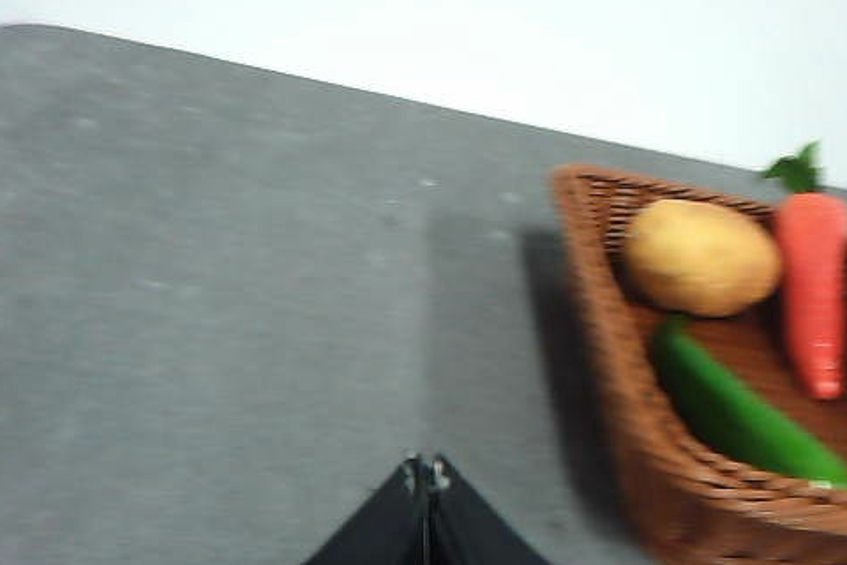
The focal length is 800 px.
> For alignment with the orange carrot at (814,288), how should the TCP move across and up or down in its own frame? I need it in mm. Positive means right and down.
+210, +65
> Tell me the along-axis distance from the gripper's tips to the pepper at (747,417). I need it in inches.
7.1
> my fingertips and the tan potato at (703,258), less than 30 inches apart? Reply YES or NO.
YES
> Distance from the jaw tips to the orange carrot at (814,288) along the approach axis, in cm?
30.0
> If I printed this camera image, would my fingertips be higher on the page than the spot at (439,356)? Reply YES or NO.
NO
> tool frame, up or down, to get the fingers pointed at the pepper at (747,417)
down
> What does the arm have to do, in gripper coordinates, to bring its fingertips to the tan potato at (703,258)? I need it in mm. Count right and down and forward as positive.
+145, +45, +290
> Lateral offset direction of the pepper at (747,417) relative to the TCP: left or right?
right
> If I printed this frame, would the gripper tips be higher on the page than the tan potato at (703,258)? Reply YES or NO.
NO
